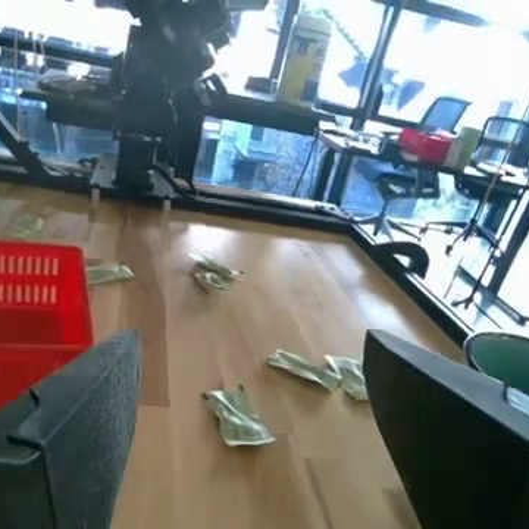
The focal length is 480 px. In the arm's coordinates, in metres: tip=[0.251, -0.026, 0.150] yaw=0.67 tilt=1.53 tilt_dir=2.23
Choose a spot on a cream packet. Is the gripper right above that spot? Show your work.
Cream packet: at (243, 431)
Where the gripper would land: below the image
Error right in the image ~ 0.043 m
Error up in the image ~ 0.165 m
Image right, in the arm's axes = (cos(yaw), sin(yaw)) = (cos(0.67), sin(0.67)) = (0.784, 0.621)
Image up, in the arm's axes = (-sin(yaw), cos(yaw)) = (-0.621, 0.784)
Move = error right * image right + error up * image up = 0.043 * (0.784, 0.621) + 0.165 * (-0.621, 0.784) = (-0.069, 0.156) m
Target = tip + move = (0.251, -0.026) + (-0.069, 0.156) = (0.182, 0.130) m
Length of the move = sqrt((-0.069)**2 + 0.156**2) = 0.171 m
Lined up (within 0.02 m)? 0.171 >= 0.02, so no
